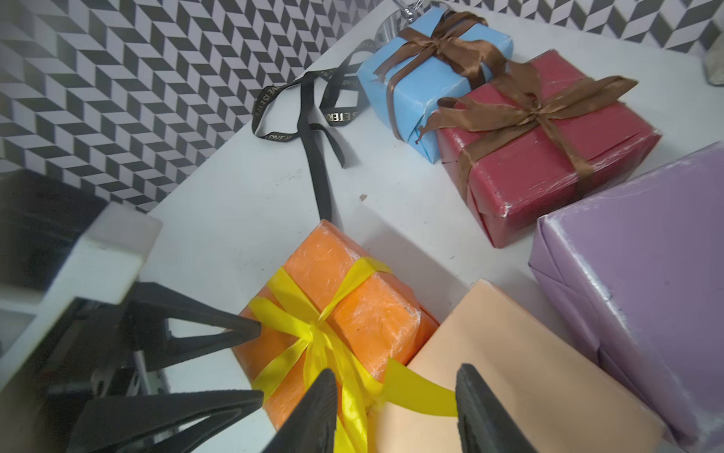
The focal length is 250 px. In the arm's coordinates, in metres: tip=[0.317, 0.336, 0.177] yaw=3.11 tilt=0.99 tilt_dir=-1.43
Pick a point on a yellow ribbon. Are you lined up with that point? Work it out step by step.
Yellow ribbon: pixel (408, 390)
Where the gripper would land if it went straight down: (416, 383)
Gap right in the picture ≈ -0.006 m
Gap up in the picture ≈ -0.004 m
Picture right, in the arm's axes = (cos(yaw), sin(yaw)) = (cos(3.11), sin(3.11)) = (-1.000, 0.032)
Picture up, in the arm's axes = (-sin(yaw), cos(yaw)) = (-0.032, -1.000)
Move = gap right * picture right + gap up * picture up = -0.006 * (-1.000, 0.032) + (-0.004) * (-0.032, -1.000) = (0.006, 0.004) m
Goal = tip + move = (0.317, 0.336) + (0.006, 0.004) = (0.323, 0.340) m
Distance to move = sqrt(0.006^2 + 0.004^2) = 0.007 m
Lined up (within 0.02 m)? 0.007 < 0.02, so yes
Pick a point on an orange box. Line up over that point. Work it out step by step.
Orange box: pixel (383, 324)
Where the gripper would land if it went straight down: (416, 383)
Gap right in the picture ≈ -0.022 m
Gap up in the picture ≈ 0.036 m
Picture right, in the arm's axes = (cos(yaw), sin(yaw)) = (cos(3.11), sin(3.11)) = (-1.000, 0.032)
Picture up, in the arm's axes = (-sin(yaw), cos(yaw)) = (-0.032, -1.000)
Move = gap right * picture right + gap up * picture up = -0.022 * (-1.000, 0.032) + 0.036 * (-0.032, -1.000) = (0.021, -0.037) m
Goal = tip + move = (0.317, 0.336) + (0.021, -0.037) = (0.338, 0.299) m
Distance to move = sqrt(0.021^2 + (-0.037)^2) = 0.043 m
Already lined up (within 0.02 m)? 0.043 >= 0.02, so no
